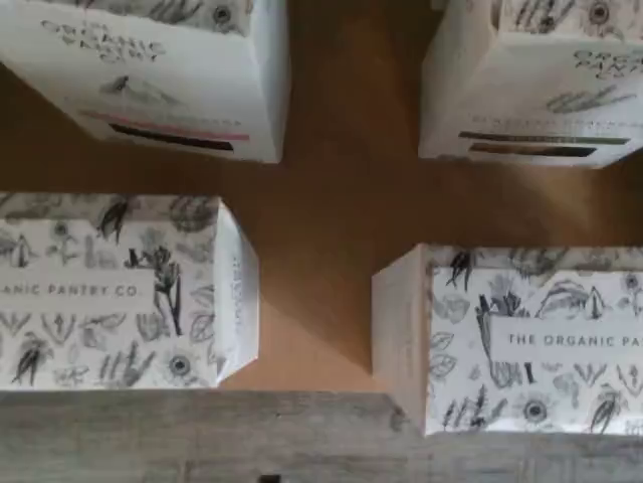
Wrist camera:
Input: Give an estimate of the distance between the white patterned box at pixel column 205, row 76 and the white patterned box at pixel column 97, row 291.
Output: roughly 0.109 metres
